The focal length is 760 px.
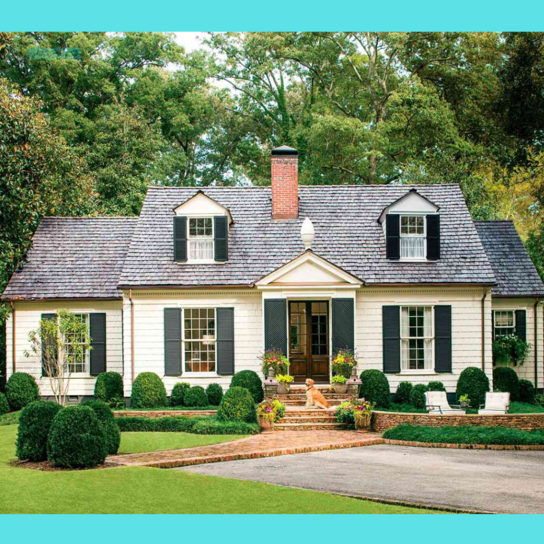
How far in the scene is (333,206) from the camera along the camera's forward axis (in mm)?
25547

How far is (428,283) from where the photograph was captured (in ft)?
75.1

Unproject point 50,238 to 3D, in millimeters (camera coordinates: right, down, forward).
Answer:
(-7606, -1160, 25969)

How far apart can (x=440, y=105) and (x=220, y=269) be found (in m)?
19.9

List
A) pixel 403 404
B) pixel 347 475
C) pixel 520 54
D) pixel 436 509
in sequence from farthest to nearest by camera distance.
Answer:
pixel 520 54
pixel 403 404
pixel 347 475
pixel 436 509

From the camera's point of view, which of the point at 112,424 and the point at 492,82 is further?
the point at 492,82

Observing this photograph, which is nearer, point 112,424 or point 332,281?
point 112,424

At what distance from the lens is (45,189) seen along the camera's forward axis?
28703 mm

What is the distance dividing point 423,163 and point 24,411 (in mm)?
27149

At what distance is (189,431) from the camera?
1916cm

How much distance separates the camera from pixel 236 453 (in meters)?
15.3

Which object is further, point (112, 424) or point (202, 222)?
point (202, 222)

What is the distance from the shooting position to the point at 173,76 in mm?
43062

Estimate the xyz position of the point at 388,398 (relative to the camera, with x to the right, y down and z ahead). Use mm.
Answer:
(3306, 3593, 21516)

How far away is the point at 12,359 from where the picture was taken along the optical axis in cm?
2386

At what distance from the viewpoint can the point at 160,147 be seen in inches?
1599

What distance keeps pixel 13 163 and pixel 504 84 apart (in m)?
24.3

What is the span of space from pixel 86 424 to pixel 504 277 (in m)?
16.5

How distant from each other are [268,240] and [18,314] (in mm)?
8271

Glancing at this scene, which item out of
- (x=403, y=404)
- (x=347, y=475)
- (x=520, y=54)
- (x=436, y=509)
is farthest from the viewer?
(x=520, y=54)

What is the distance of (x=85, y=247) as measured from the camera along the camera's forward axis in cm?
2577

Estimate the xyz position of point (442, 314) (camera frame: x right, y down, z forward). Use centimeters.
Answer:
(523, 129, 2312)

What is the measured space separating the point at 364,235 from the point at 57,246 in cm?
1039
